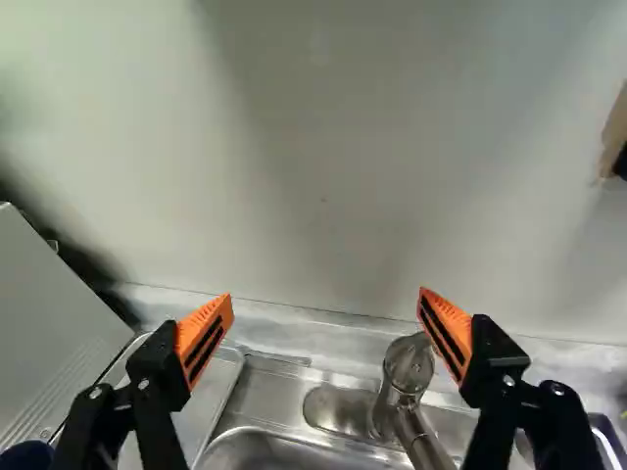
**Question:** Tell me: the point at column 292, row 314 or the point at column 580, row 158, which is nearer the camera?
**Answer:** the point at column 580, row 158

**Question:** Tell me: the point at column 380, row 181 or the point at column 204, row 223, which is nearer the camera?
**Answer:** the point at column 380, row 181

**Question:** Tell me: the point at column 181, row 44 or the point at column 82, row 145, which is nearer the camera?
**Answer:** the point at column 181, row 44

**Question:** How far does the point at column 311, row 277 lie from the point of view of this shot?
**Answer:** 13.5 inches

